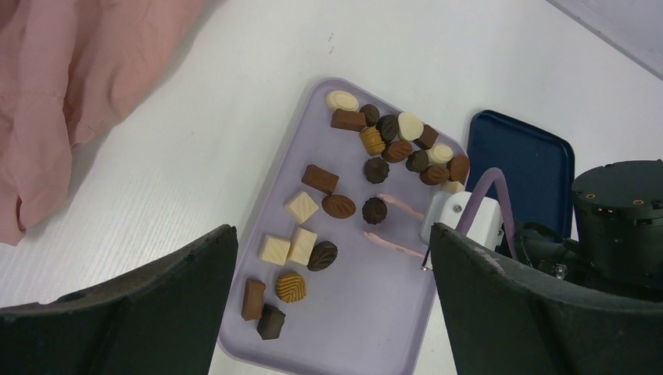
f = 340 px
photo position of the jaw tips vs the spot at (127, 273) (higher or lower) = higher
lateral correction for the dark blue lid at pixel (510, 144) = right
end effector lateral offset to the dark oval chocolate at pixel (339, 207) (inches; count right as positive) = +0.2
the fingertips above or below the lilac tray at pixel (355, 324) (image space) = above
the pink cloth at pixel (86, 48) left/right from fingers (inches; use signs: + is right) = -8.0
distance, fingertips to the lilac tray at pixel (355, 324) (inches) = 9.7
